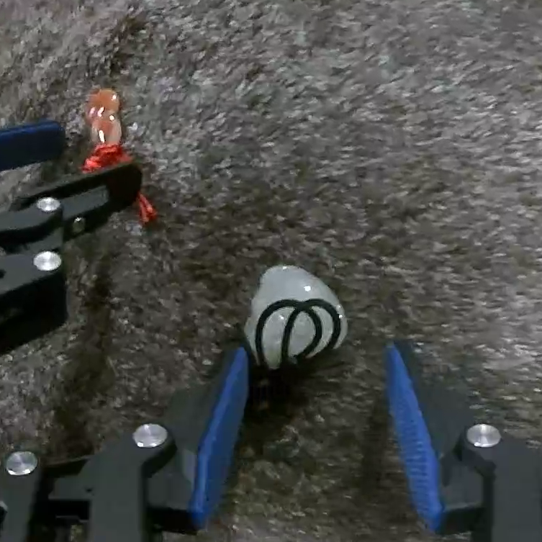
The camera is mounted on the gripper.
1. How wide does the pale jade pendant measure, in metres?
That'd be about 0.031 metres.
